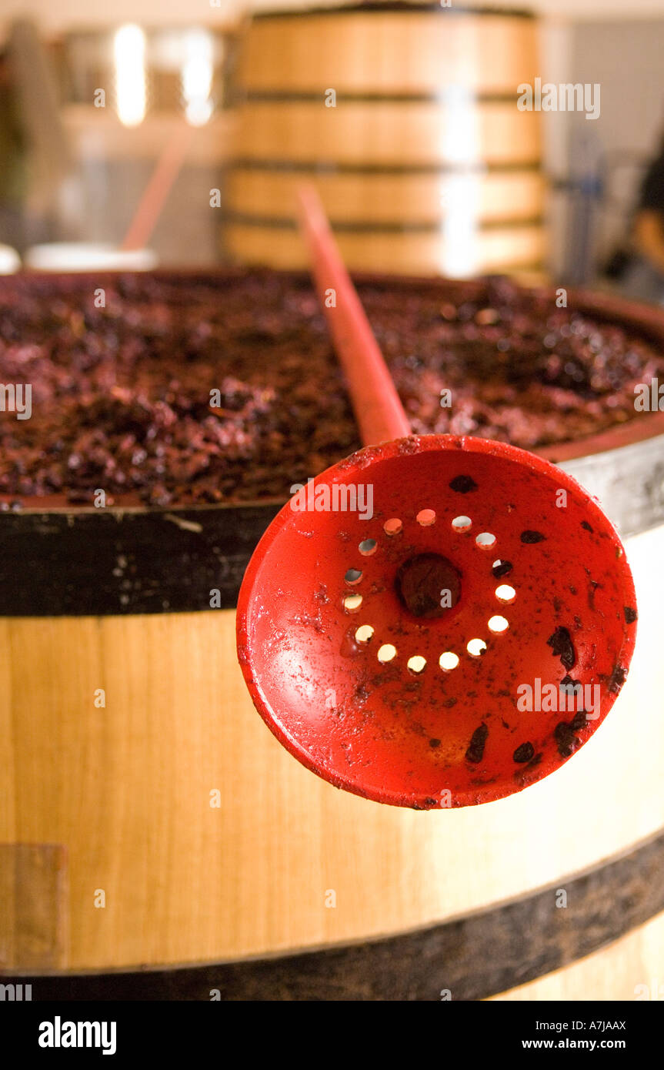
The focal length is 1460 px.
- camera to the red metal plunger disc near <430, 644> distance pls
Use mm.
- That's 1039 millimetres.
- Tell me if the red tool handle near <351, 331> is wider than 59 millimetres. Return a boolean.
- false
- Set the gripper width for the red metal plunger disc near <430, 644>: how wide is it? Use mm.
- The red metal plunger disc near <430, 644>: about 263 millimetres.
